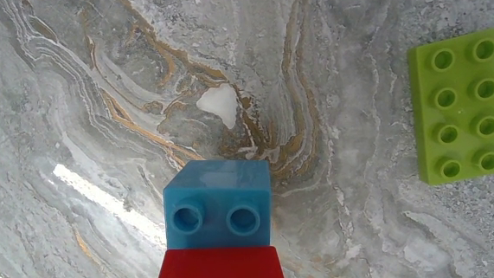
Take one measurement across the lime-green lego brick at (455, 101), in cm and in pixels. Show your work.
Actual span: about 6.2 cm
Edges: (450, 39), (463, 179)
Span in pixels = sqrt((463 - 450)^2 + (179 - 39)^2) = 141 px
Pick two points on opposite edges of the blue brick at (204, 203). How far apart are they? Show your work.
Actual span: about 3.0 cm
Edges: (164, 205), (271, 202)
Span in pixels = sqrt((271 - 164)^2 + (205 - 202)^2) = 107 px
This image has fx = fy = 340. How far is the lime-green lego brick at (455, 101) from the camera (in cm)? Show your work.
Distance from the camera = focal length * actual span / span in pixels = 340 * 6.2 / 141 = 15.0 cm
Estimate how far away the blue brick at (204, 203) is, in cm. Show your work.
Distance from the camera = focal length * actual span / span in pixels = 340 * 3.0 / 107 = 9.5 cm
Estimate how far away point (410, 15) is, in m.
0.148
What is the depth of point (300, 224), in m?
0.179
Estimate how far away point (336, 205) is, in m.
0.175
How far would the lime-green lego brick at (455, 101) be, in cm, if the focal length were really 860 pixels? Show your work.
Distance from the camera = focal length * actual span / span in pixels = 860 * 6.2 / 141 = 37.8 cm
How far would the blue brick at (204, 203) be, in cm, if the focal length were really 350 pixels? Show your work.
Distance from the camera = focal length * actual span / span in pixels = 350 * 3.0 / 107 = 9.8 cm
